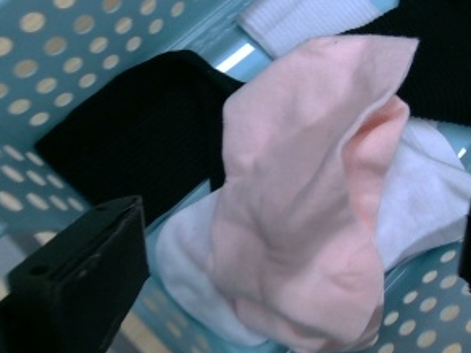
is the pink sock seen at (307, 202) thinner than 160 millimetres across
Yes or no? yes
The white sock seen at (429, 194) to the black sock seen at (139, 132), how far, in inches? 6.1 inches
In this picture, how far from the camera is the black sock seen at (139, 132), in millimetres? 189 millimetres
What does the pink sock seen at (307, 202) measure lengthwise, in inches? 5.7 inches
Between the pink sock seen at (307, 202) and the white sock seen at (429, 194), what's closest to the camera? the pink sock
